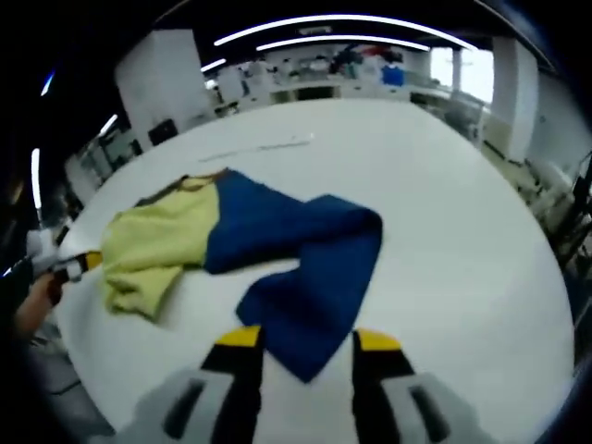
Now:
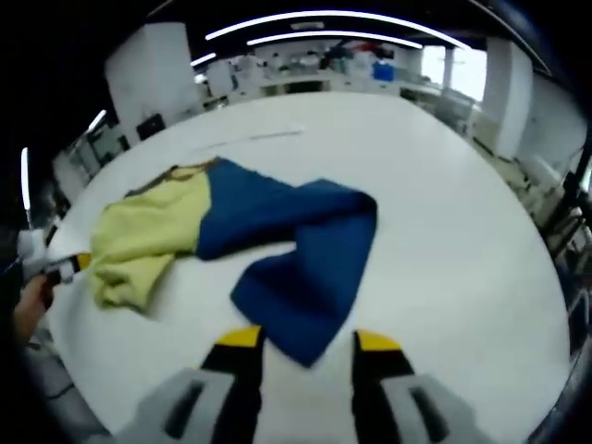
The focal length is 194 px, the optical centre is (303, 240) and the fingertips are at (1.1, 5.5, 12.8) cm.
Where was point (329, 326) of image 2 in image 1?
[331, 342]
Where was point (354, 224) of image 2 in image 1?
[359, 242]
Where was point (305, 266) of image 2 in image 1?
[309, 284]
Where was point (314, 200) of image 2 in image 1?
[320, 217]
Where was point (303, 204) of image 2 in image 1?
[309, 222]
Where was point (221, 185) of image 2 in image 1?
[230, 198]
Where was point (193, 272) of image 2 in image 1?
[201, 284]
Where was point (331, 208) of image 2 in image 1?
[337, 226]
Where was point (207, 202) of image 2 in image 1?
[216, 215]
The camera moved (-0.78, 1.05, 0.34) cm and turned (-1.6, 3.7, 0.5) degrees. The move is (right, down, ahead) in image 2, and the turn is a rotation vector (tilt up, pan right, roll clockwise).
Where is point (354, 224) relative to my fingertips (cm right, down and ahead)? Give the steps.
In image 1: (359, 242)
Lens distortion: small
With the camera's turn undone = (359, 242) rotated by (1.6, -3.7, -0.5) degrees = (346, 236)
Parallax in y = 236 − 224 = 12 px
Pixels from centre = 236 − 240 = -4 px
Depth = (focal length × move down − pixels from centre × move ahead) ÷ parallax = (194 × 1.05 − (-4) × 0.34) ÷ 12 = (203.7 − (-1.36)) ÷ 12 = 205.06 ÷ 12 = 17.1 cm
Right of the camera = (x − centre x) × depth ÷ focal length = (354 − 303) × 17.1 ÷ 194 = 4.5 cm
Down from the camera = (y − centre y) × depth ÷ focal length = (224 − 240) × 17.1 ÷ 194 = -1.4 cm
From the fingertips = (right, down, depth) − fingertips = (4.5, -1.4, 17.1) − (1.1, 5.5, 12.8) = (3.4, -6.9, 4.3) cm
Between the fingers? no
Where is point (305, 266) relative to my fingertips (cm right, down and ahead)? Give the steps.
In image 1: (309, 284)
Lens distortion: small
With the camera's turn undone = (309, 284) rotated by (1.6, -3.7, -0.5) degrees = (297, 278)
Parallax in y = 278 − 266 = 12 px
Pixels from centre = 278 − 240 = 38 px
Depth = (focal length × move down − pixels from centre × move ahead) ÷ parallax = (194 × 1.05 − 38 × 0.34) ÷ 12 = (203.7 − 12.92) ÷ 12 = 190.78 ÷ 12 = 15.9 cm
Right of the camera = (x − centre x) × depth ÷ focal length = (305 − 303) × 15.9 ÷ 194 = 0.2 cm
Down from the camera = (y − centre y) × depth ÷ focal length = (266 − 240) × 15.9 ÷ 194 = 2.1 cm
From the fingertips = (right, down, depth) − fingertips = (0.2, 2.1, 15.9) − (1.1, 5.5, 12.8) = (-0.9, -3.4, 3.1) cm
Between the fingers? no
